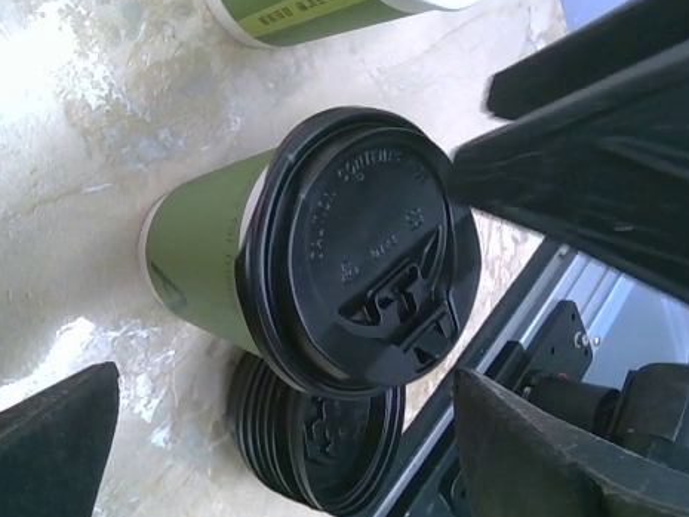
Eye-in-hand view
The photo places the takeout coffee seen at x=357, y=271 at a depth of 16.8 cm.
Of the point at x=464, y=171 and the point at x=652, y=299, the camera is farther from the point at x=652, y=299.
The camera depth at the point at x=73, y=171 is 22.5 cm.
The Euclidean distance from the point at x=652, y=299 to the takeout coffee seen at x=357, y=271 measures 54.9 cm.
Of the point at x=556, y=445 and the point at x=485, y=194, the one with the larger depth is the point at x=485, y=194.
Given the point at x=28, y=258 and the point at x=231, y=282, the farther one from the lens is the point at x=28, y=258.
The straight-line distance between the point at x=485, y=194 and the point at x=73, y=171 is 16.6 cm.
